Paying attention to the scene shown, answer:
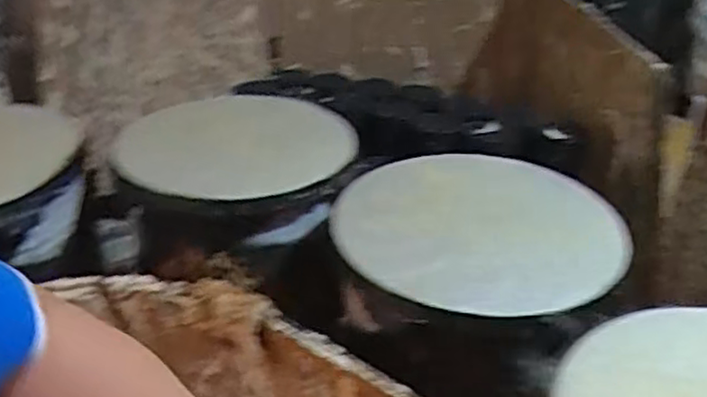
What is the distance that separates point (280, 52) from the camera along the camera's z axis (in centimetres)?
193.1

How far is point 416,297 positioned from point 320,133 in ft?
1.484

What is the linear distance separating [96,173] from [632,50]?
3.421 feet

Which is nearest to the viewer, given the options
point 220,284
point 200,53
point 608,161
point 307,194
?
point 220,284

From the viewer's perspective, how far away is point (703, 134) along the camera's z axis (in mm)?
1601

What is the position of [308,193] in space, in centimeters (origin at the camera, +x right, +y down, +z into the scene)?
(-6.7, -0.7, 104.5)

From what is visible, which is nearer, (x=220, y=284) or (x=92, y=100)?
(x=220, y=284)

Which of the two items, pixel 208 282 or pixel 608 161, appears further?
pixel 608 161

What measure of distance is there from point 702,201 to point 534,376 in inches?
42.24

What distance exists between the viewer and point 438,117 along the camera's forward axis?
54.24 inches

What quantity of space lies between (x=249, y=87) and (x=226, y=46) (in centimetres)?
40.6

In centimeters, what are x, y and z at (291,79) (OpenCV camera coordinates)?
(-14.1, -27.1, 158.4)

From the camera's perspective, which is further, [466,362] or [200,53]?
[200,53]

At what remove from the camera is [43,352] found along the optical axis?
0.311 meters

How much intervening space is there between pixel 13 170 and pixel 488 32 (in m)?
1.171

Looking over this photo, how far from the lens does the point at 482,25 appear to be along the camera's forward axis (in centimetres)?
177.1

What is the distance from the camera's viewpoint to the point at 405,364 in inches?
34.41

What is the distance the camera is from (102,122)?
1.850 m

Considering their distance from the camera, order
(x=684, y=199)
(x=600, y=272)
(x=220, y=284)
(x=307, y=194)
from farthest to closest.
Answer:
(x=684, y=199)
(x=307, y=194)
(x=220, y=284)
(x=600, y=272)

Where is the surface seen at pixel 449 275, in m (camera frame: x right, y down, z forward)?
(0.118, 0.095, 0.850)

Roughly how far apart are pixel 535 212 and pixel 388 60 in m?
1.091

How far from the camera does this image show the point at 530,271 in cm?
84.2

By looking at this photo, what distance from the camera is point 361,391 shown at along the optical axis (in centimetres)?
83.3
